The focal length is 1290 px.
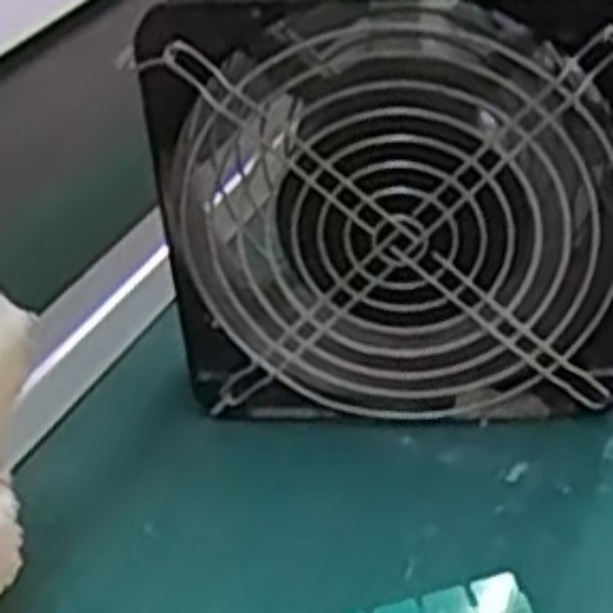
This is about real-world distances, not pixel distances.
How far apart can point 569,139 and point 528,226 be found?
3.1cm

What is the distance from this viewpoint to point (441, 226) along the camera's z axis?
39.7 centimetres

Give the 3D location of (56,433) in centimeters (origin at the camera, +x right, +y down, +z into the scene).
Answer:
(-8.6, 4.4, 45.2)

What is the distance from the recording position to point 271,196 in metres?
0.398

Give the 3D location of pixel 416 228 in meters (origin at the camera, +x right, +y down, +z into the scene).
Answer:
(0.034, -0.024, 0.398)

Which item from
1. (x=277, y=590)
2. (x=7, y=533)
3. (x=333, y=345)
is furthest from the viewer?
(x=333, y=345)

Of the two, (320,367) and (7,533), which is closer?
(7,533)

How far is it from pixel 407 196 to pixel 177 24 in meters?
0.084

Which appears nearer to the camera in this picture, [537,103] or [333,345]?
[537,103]

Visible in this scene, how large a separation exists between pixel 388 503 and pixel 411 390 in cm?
4.2

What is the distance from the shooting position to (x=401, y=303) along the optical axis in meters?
0.414

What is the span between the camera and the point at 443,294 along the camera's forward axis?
0.409 m

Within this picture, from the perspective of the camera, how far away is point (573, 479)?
0.412 m

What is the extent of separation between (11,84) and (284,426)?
36.8 centimetres

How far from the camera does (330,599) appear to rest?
0.380 m

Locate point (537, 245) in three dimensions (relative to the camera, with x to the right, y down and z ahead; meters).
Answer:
(0.072, -0.019, 0.399)

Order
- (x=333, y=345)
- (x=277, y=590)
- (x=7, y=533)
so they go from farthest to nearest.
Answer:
(x=333, y=345) > (x=277, y=590) > (x=7, y=533)

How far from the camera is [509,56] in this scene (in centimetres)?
37.0

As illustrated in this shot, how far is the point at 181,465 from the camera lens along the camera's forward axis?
0.435 metres

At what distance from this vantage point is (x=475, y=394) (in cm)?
43.7

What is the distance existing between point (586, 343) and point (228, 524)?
13.0 centimetres

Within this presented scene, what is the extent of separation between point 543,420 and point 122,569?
0.148 m
